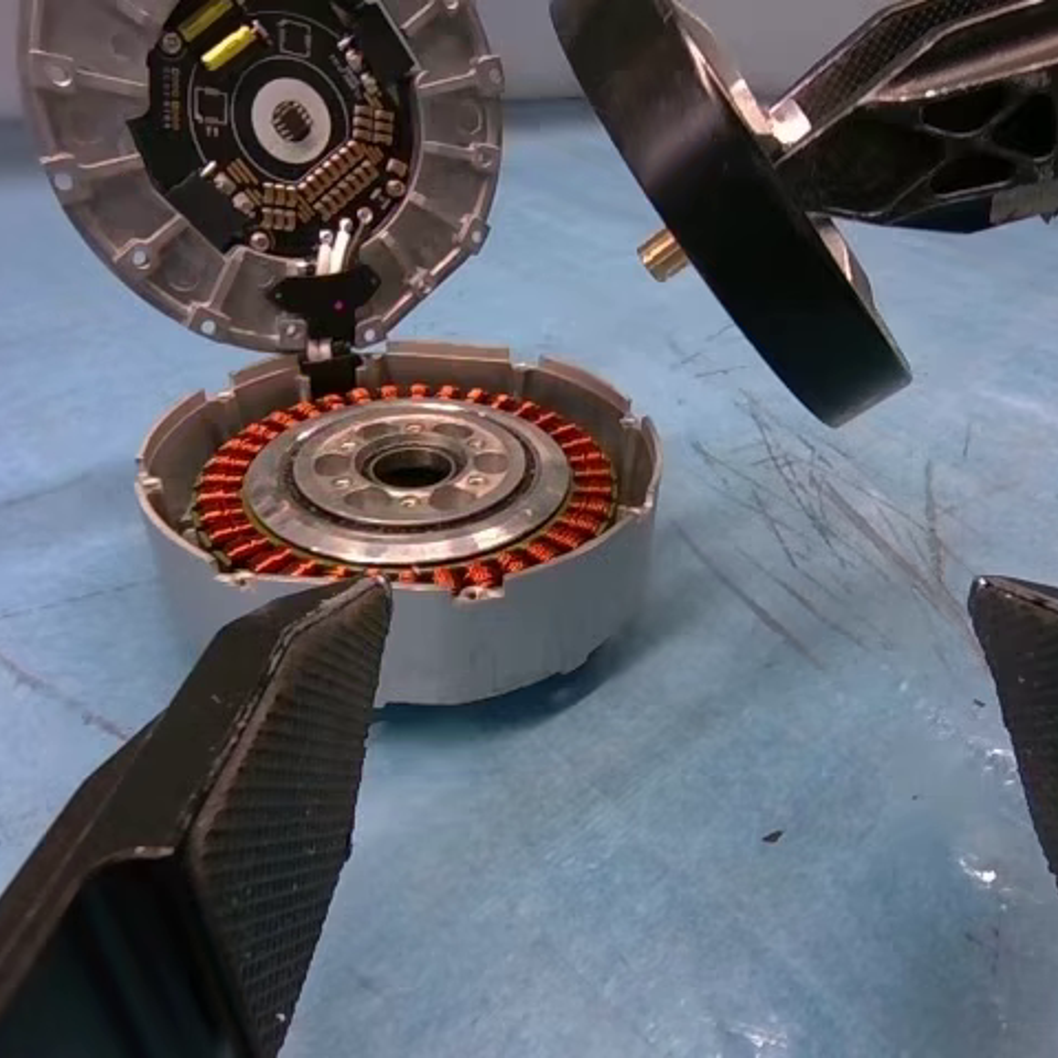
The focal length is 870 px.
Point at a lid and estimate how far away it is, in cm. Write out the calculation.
Position in the image: (274, 164)
Edge pixels: (51, 179), (494, 179)
Apparent size = 494 - 51 = 443 px
Real size ≈ 9.0 cm
Distance = focal length · real size / apparent size = 870 · 9.0 / 443 = 17.7 cm
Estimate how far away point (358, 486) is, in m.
0.158
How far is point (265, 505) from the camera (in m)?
0.152
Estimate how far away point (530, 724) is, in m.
0.156
